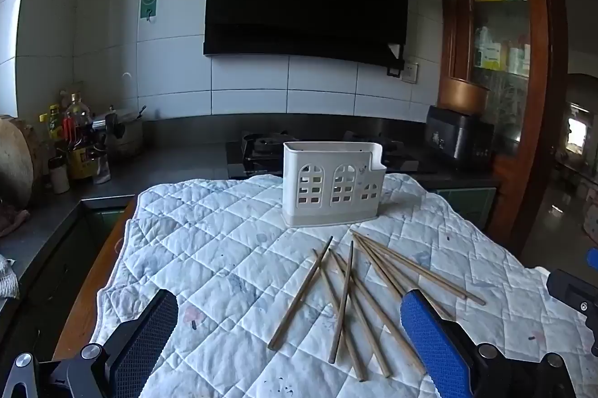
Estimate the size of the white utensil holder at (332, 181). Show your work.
Actual size: about 15.6 cm
Edge pixels: (334, 141), (334, 224)
Size in pixels = 224 - 141 = 83 px
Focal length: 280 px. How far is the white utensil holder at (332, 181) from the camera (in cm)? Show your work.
Distance from the camera = focal length * actual size / size in pixels = 280 * 15.6 / 83 = 52.6 cm
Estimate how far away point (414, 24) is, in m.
1.076
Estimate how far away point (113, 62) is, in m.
0.882
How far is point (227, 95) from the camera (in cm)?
109.0
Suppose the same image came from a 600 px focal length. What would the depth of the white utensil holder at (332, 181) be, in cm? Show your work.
Distance from the camera = focal length * actual size / size in pixels = 600 * 15.6 / 83 = 112.8 cm
